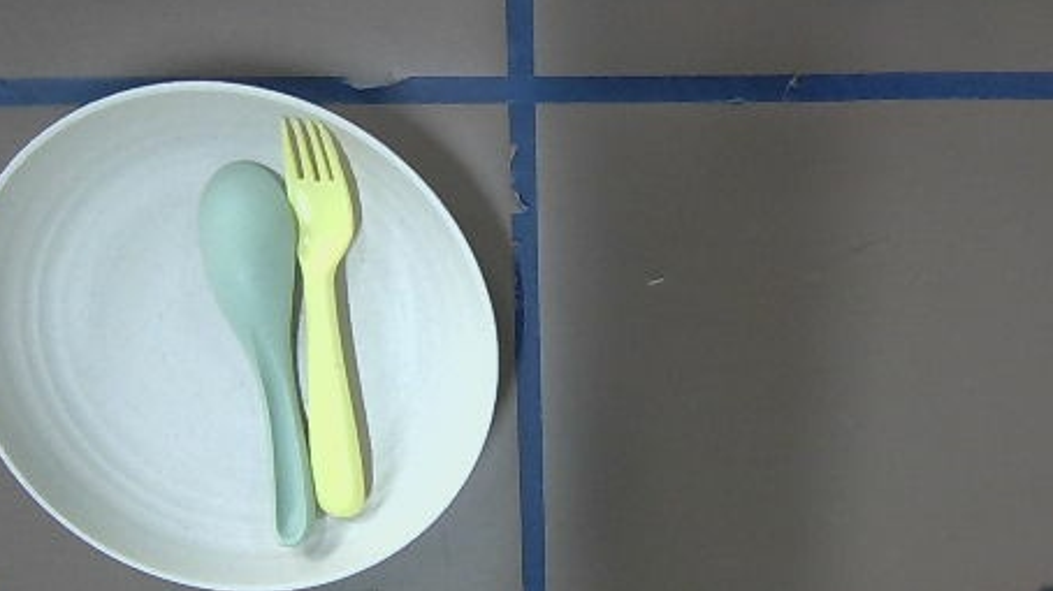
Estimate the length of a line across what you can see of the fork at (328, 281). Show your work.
True size ≈ 15.5 cm
Opposite edges: (314, 121), (349, 516)
Apparent size = √((349 − 314)² + (516 − 121)²) = 397 px
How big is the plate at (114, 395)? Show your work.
True size ≈ 20.2 cm
Opposite edges: (31, 142), (421, 532)
Apparent size = √((421 − 31)² + (532 − 142)²) = 552 px
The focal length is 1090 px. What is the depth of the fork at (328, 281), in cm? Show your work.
Distance from the camera = focal length × true size / apparent size = 1090 × 15.5 / 397 = 42.6 cm
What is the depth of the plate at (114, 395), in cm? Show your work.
Distance from the camera = focal length × true size / apparent size = 1090 × 20.2 / 552 = 39.9 cm
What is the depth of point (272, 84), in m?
0.401
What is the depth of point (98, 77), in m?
0.398
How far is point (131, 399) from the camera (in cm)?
43.5
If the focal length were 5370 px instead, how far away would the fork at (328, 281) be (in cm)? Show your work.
Distance from the camera = focal length × true size / apparent size = 5370 × 15.5 / 397 = 209.7 cm
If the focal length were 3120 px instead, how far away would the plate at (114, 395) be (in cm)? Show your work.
Distance from the camera = focal length × true size / apparent size = 3120 × 20.2 / 552 = 114.2 cm
